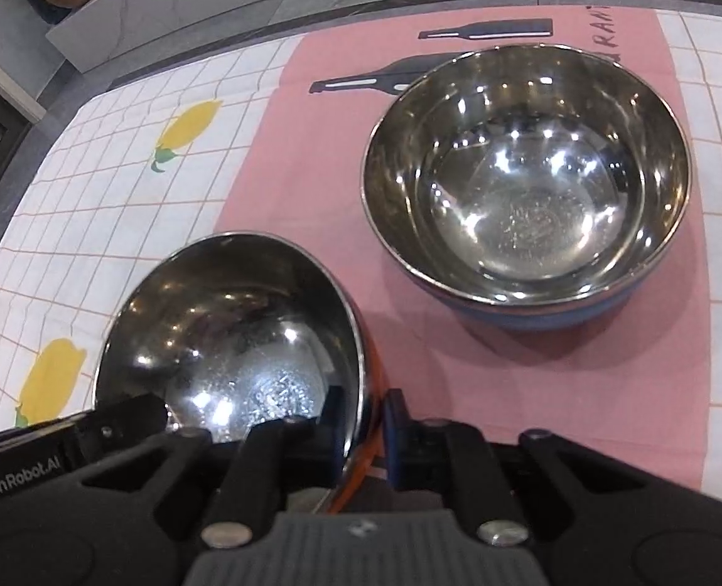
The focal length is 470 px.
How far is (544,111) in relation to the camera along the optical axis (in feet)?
0.60

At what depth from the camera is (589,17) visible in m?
0.27

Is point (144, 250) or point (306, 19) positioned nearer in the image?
point (144, 250)

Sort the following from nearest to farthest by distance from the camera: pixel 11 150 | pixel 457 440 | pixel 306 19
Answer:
pixel 457 440, pixel 306 19, pixel 11 150

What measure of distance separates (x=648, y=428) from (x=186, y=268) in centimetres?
20.4

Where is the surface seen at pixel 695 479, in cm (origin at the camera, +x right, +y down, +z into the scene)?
(13.8, 7.8, 14.7)

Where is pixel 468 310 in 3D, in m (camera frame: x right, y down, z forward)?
(0.035, 0.006, 0.153)

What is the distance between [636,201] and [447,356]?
0.355ft

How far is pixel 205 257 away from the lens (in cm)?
18.1

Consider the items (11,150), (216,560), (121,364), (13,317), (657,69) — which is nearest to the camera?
(216,560)

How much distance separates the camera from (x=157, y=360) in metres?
0.19

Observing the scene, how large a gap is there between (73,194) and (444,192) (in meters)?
0.42

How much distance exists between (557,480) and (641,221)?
5.06 inches

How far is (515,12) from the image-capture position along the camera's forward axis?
295 millimetres

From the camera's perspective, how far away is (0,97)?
168.9 centimetres

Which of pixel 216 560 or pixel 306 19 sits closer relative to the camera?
pixel 216 560

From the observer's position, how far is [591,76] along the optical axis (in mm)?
167

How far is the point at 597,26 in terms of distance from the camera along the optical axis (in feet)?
0.85

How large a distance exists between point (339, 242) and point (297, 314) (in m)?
0.09

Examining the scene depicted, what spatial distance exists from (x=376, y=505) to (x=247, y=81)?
347 mm

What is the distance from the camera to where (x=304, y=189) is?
29.0 centimetres

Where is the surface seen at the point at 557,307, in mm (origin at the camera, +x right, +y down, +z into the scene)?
(60, 4, 135)

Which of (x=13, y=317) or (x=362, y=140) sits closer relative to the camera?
(x=362, y=140)
